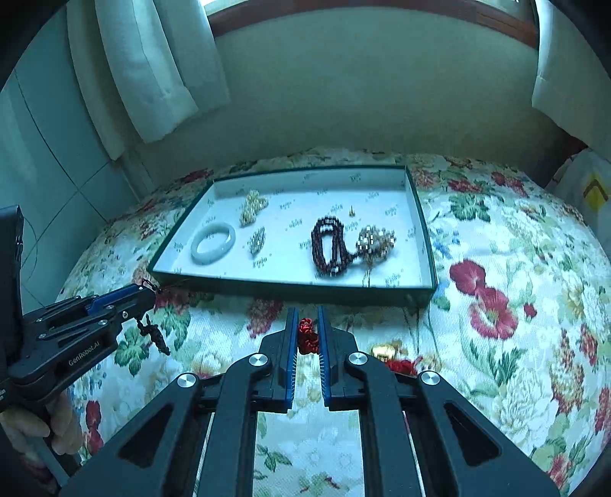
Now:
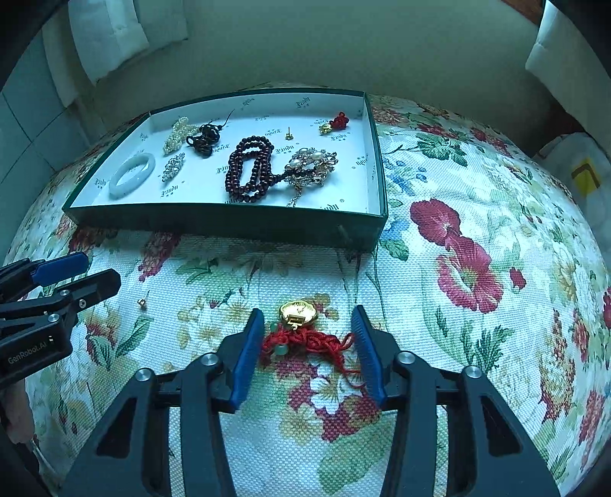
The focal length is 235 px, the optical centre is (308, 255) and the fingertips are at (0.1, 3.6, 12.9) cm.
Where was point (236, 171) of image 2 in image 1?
[319, 248]
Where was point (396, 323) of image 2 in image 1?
[444, 353]
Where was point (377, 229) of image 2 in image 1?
[430, 295]
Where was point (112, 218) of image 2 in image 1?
[206, 285]
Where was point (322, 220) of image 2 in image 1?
[394, 292]
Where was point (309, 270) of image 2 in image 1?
[387, 324]
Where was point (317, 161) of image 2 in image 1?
[380, 240]
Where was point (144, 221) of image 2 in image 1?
[243, 290]
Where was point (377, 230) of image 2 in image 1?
[430, 295]
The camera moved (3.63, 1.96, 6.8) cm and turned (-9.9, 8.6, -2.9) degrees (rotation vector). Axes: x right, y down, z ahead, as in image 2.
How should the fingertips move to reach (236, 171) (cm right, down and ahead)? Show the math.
In image 1: (319, 248)
Lens distortion: too large to triangulate
Depth ≈ 17.7 cm
Right of the camera ≈ -5.8 cm
Down from the camera ≈ -6.9 cm
From the fingertips = (right, down, depth) - fingertips = (-5.8, -6.9, 17.7) - (0.1, 3.6, 12.9) = (-5.9, -10.5, 4.8) cm
Between the fingers? no
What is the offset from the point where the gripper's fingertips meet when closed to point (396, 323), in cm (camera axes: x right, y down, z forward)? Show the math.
In image 1: (444, 353)
Lens distortion: too large to triangulate
Depth ≈ 12.4 cm
Right of the camera ≈ 5.1 cm
Down from the camera ≈ 3.8 cm
From the fingertips = (right, down, depth) - fingertips = (5.1, 3.8, 12.4) - (0.1, 3.6, 12.9) = (5.0, 0.2, -0.5) cm
Between the fingers? maybe
